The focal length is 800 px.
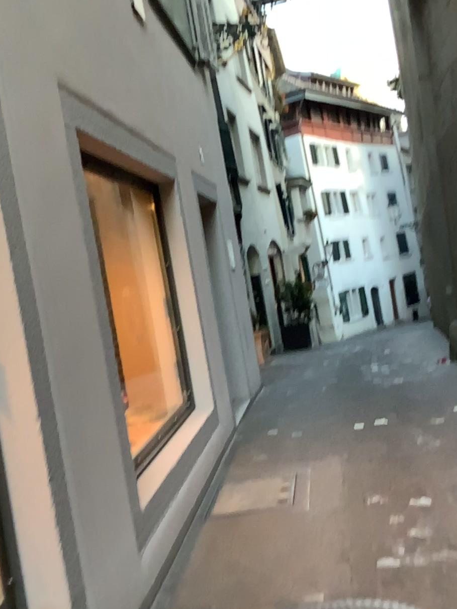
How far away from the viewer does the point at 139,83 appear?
4.94 m

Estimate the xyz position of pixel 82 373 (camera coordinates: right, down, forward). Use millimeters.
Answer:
(-521, 246, 2871)

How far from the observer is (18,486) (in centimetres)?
255

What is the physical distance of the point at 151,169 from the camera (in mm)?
4805

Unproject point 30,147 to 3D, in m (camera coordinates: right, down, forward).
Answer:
(-0.70, -0.55, 2.80)

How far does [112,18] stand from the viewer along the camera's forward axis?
177 inches

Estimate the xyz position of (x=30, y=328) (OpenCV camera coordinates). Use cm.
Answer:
(-63, 7, 256)

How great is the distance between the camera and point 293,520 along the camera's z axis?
13.4 feet

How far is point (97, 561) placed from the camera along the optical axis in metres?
2.77

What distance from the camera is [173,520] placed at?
158 inches

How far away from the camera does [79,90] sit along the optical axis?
3.54 metres

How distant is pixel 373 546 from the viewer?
3.58 m
